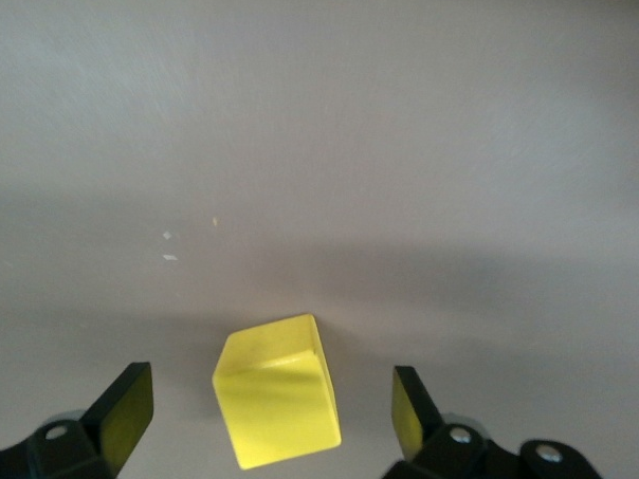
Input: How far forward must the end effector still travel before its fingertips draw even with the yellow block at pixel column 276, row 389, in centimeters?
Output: 1.4 cm.
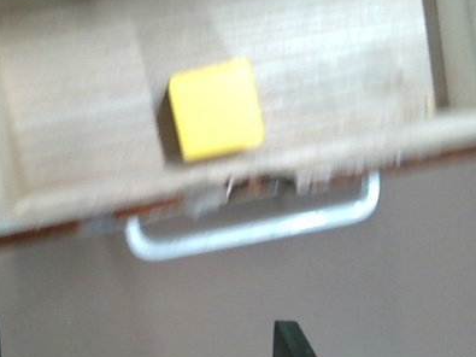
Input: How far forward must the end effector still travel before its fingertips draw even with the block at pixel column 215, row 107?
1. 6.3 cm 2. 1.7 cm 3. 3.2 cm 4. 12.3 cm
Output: 4. 12.3 cm
